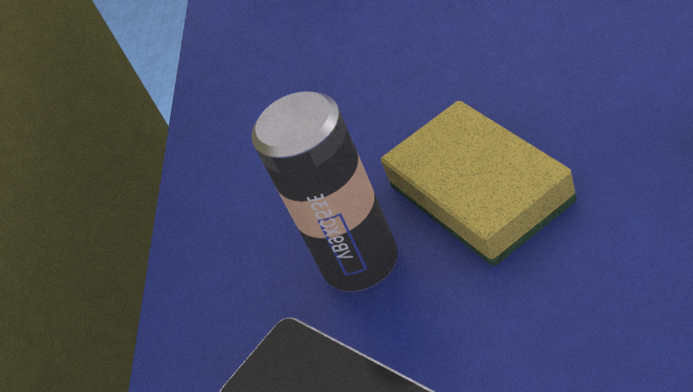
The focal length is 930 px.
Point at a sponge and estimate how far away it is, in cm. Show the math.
Position in the image: (480, 181)
Edge pixels: (441, 226), (514, 134)
Apparent size = √((514 - 441)² + (226 - 134)²) = 117 px
Physical size ≈ 7.8 cm
Distance from the camera = focal length · physical size / apparent size = 930 · 7.8 / 117 = 62.0 cm
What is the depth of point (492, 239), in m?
0.568
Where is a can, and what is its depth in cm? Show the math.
Position in the image: (326, 189)
Edge pixels: (288, 211), (365, 173)
Apparent size = √((365 - 288)² + (211 - 173)²) = 86 px
Physical size ≈ 5.1 cm
Distance from the camera = focal length · physical size / apparent size = 930 · 5.1 / 86 = 55.2 cm
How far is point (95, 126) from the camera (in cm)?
119.8
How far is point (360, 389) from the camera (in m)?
0.543
